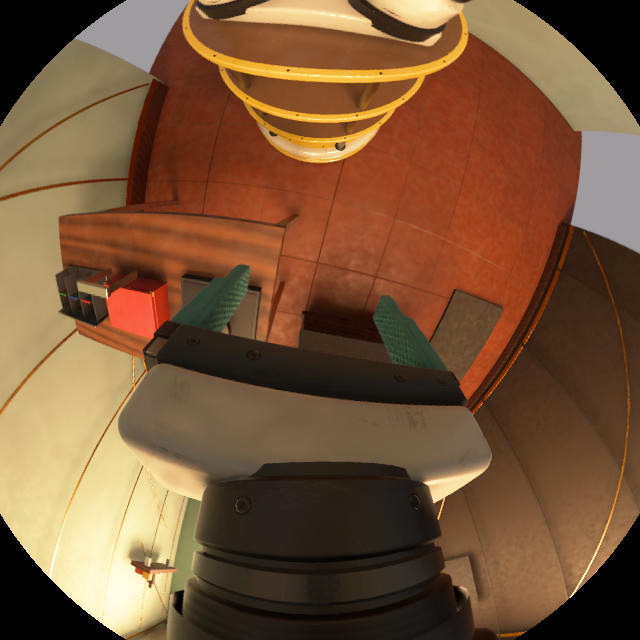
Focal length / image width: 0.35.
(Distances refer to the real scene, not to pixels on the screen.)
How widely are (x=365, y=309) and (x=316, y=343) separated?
0.510m

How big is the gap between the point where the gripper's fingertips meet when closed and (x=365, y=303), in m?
1.243

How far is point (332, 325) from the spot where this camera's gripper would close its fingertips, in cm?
108.7

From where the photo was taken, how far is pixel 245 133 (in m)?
0.866

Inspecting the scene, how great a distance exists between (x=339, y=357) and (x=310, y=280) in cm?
125.5

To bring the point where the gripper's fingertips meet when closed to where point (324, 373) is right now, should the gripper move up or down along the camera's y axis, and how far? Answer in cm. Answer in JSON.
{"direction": "down", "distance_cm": 3.9}

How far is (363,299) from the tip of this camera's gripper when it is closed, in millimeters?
1227

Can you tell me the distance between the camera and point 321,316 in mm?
1329

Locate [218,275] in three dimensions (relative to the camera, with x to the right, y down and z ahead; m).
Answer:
(-0.224, -0.098, 0.458)

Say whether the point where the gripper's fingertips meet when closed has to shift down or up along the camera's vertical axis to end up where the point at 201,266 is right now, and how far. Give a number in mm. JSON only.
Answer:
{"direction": "up", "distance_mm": 96}

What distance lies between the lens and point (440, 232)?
116.3 cm

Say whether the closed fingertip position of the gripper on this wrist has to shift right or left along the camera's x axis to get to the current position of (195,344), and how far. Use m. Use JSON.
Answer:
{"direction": "left", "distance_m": 0.035}

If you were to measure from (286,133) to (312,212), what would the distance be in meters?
0.548

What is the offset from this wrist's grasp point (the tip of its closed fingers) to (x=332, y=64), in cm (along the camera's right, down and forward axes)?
(2.4, -37.4, 0.1)

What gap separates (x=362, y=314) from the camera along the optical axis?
4.685 ft

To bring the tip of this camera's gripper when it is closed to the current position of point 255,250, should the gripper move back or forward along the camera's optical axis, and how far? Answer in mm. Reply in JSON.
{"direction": "forward", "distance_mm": 251}

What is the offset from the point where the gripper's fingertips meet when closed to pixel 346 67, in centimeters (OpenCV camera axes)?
(4.6, -37.0, 0.4)

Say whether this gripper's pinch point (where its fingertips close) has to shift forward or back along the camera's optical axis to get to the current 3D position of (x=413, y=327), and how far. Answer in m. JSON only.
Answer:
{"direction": "back", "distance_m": 0.043}

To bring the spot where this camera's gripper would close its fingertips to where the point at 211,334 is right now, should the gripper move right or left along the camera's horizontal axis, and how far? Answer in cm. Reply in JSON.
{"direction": "left", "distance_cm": 3.3}

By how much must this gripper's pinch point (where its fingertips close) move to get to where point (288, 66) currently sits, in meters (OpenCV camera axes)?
(-0.044, -0.371, 0.001)
